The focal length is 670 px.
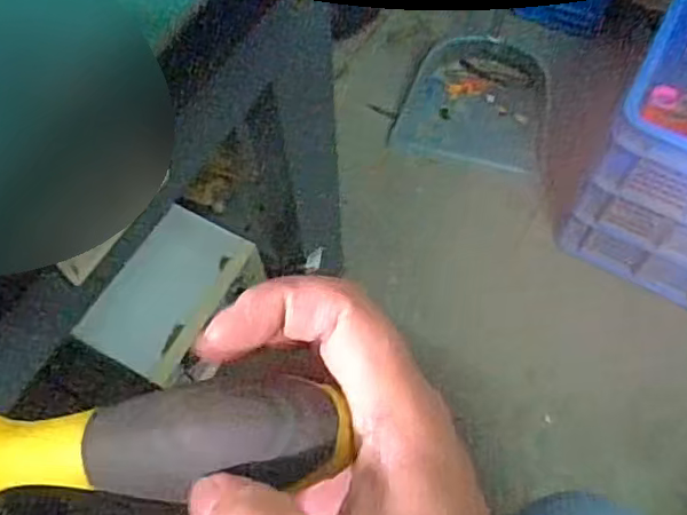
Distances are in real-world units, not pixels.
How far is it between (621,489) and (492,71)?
0.784 meters

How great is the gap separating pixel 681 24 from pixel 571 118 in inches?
9.17

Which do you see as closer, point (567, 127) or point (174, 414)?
point (174, 414)

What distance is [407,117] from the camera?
1.289 m

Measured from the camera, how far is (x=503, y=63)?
51.35 inches

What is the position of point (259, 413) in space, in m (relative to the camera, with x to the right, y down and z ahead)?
(-0.022, 0.041, 0.174)

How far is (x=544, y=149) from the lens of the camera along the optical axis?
1242 mm

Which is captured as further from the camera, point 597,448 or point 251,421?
point 597,448

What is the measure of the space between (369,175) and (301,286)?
42.50 inches

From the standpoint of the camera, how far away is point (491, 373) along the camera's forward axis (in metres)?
1.121

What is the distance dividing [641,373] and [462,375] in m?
0.281

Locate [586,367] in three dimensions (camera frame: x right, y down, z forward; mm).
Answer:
(388, 176, 1071)

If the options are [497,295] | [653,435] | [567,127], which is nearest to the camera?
[653,435]

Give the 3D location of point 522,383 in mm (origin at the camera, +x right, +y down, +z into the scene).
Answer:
(293, 207, 1099)

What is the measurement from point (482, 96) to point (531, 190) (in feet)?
0.768

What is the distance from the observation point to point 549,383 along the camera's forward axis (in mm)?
1083

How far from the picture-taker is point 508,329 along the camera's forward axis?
111.8cm

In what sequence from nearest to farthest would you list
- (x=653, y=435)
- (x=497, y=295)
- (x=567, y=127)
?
(x=653, y=435), (x=497, y=295), (x=567, y=127)

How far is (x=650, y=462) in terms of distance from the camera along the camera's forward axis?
1021 millimetres

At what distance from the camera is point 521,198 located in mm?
1192

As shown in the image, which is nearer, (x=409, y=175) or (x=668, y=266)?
(x=668, y=266)

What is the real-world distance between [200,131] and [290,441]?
0.856m

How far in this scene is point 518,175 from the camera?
1214 mm
